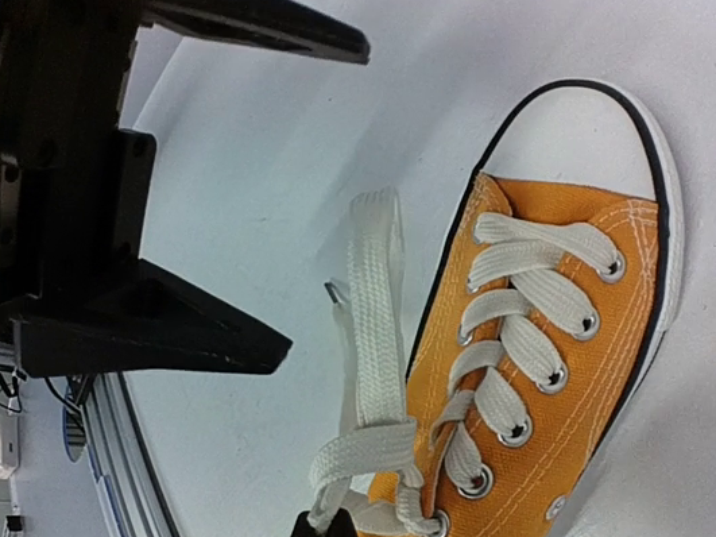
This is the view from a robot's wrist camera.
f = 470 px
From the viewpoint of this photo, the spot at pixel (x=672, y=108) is 14.8 centimetres away.
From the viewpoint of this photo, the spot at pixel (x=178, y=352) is 11.8 centimetres away.
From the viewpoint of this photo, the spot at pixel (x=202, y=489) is 27.5 centimetres away.
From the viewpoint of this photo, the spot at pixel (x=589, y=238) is 11.5 centimetres away.
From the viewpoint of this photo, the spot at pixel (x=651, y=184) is 11.7 centimetres away.
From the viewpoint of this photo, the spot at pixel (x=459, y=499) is 11.0 centimetres away.
